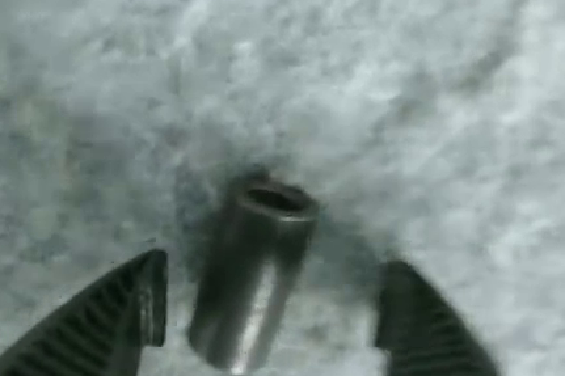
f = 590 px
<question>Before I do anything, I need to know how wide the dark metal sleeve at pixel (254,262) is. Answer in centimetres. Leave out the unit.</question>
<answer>1.8</answer>
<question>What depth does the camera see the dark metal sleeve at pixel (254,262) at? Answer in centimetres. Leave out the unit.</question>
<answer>10.9</answer>
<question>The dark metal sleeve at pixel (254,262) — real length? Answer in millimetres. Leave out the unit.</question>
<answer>38</answer>
